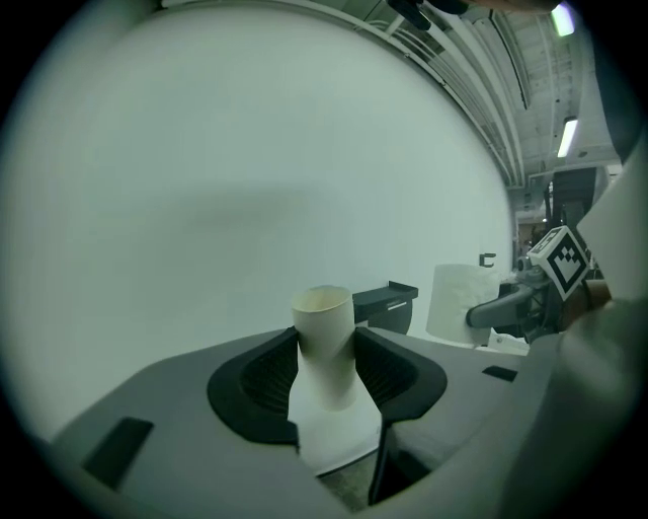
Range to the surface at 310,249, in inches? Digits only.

12.5

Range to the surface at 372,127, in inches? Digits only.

14.8

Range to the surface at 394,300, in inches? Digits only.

11.3

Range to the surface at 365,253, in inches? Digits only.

14.7

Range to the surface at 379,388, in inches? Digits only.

2.6

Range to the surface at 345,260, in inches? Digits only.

13.8

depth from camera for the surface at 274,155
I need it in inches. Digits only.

10.9

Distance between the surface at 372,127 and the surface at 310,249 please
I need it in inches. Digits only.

17.0

